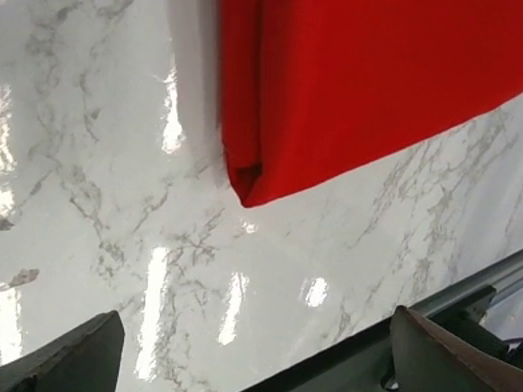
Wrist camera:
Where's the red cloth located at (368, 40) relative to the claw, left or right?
Right.

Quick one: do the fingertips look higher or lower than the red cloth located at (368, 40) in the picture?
Lower.

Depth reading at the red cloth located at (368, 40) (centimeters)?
20.8 centimetres.

